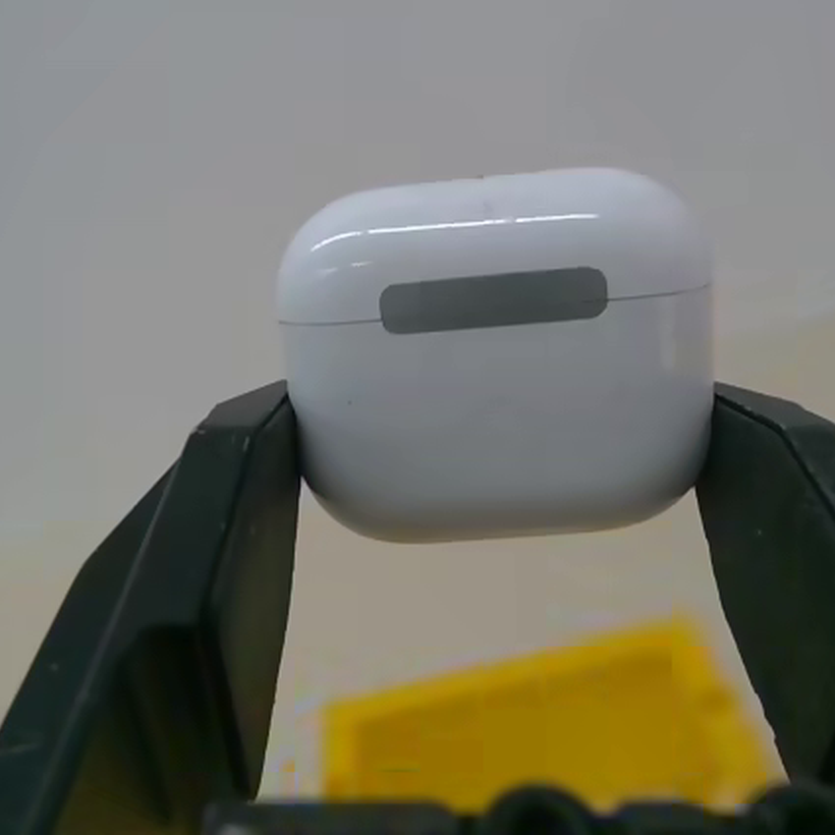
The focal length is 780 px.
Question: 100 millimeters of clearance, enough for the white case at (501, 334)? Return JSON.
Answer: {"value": true}

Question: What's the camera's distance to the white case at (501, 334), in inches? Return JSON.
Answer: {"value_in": 3.3}

